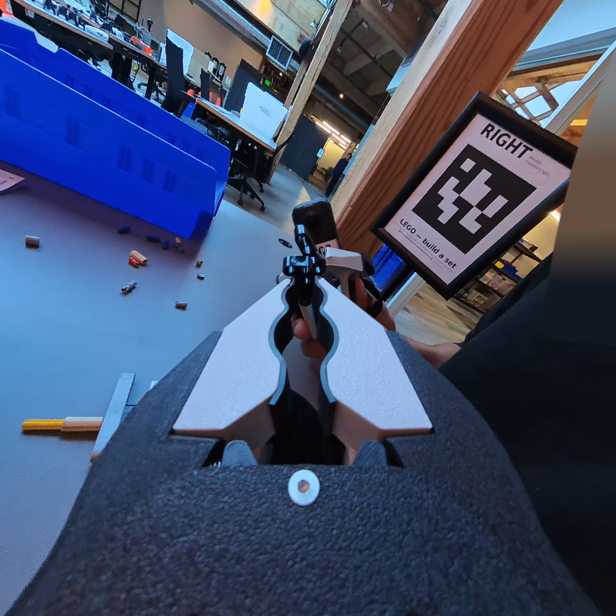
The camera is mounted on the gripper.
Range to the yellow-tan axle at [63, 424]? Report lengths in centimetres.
13.2 centimetres
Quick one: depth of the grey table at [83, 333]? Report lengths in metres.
0.180 metres
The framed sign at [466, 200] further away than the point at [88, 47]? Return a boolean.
false
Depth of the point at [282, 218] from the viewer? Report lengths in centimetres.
367.3 centimetres
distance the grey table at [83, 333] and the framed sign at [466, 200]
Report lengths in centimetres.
62.8 centimetres
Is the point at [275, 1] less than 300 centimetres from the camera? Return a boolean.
false
